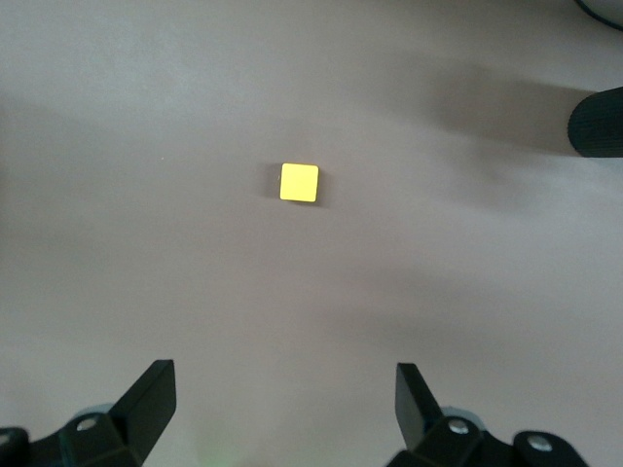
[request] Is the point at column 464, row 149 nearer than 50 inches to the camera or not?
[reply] Yes
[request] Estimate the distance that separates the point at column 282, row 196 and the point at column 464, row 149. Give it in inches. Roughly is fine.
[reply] Approx. 11 inches
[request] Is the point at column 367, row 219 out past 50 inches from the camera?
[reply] No
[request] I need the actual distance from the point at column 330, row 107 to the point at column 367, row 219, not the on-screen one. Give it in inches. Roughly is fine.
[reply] Approx. 7 inches
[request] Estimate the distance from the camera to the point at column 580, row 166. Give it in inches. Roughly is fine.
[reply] Approx. 23 inches
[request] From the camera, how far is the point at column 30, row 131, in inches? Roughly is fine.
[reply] Approx. 21 inches
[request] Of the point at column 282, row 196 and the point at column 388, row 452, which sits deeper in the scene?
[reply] The point at column 388, row 452
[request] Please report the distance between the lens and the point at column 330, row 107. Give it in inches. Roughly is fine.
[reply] Approx. 22 inches
